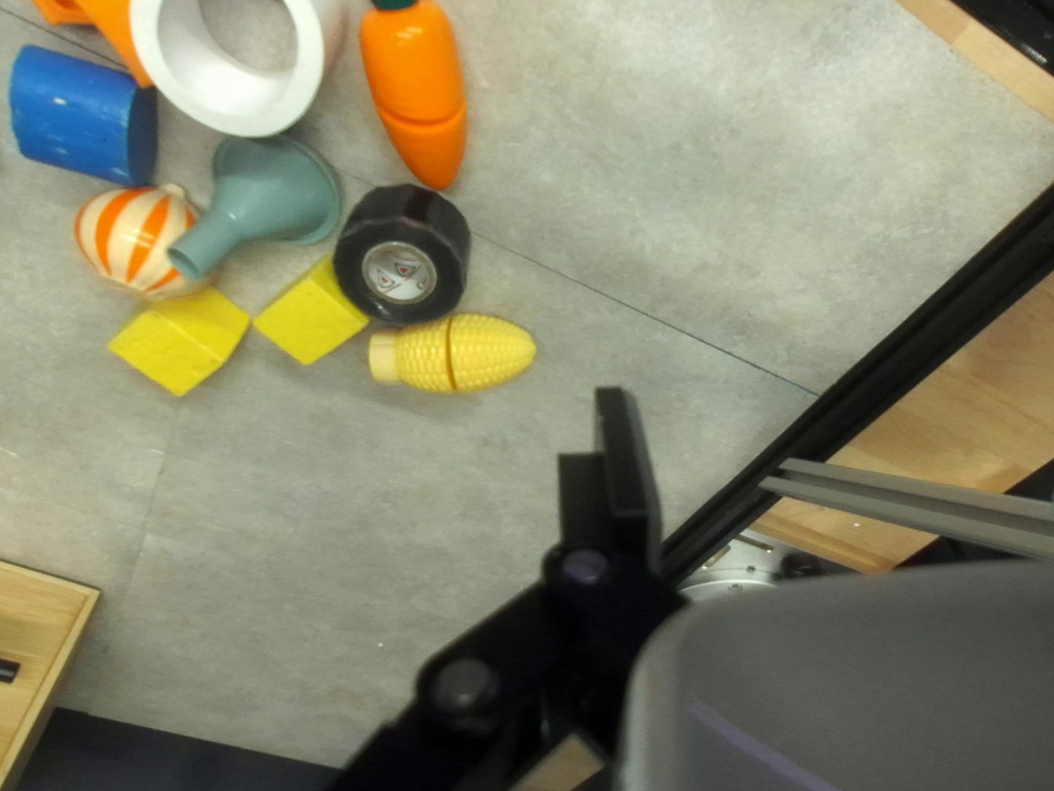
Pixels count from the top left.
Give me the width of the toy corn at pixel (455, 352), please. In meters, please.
Approximately 0.036 m.
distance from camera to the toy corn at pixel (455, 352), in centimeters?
Approximately 36.2 cm.
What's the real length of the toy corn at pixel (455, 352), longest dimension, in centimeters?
Approximately 7.9 cm.
